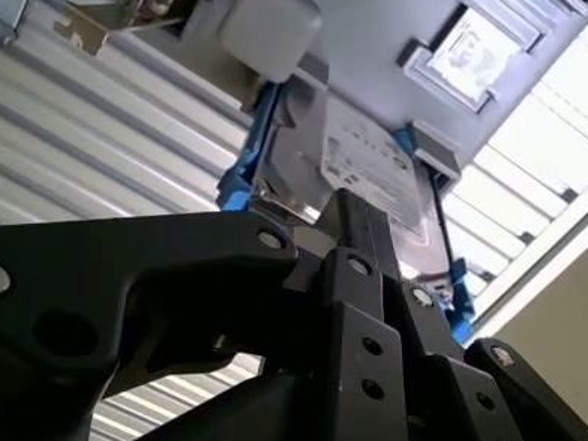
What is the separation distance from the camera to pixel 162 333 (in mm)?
99

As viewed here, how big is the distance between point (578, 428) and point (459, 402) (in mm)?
29

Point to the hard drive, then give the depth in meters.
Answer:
[374,164], 0.301 meters

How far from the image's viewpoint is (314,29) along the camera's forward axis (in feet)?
0.67

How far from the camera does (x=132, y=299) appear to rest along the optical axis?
87mm

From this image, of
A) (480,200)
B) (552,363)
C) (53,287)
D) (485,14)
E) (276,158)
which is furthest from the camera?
(552,363)

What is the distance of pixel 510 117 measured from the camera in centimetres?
35.8

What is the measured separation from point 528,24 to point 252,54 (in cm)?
18.6

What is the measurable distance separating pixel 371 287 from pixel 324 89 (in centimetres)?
21.6

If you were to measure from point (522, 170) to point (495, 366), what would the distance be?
296 millimetres

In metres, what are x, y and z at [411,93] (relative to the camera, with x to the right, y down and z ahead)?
(0.070, -0.074, 0.349)

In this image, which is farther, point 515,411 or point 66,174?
point 66,174

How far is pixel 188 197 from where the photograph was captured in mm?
401

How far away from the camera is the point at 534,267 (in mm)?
415

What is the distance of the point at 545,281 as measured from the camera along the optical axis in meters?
0.42

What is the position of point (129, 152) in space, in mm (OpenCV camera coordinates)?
(-105, -43, 389)

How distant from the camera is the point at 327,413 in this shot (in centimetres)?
7.3

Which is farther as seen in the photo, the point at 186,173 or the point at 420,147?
the point at 186,173
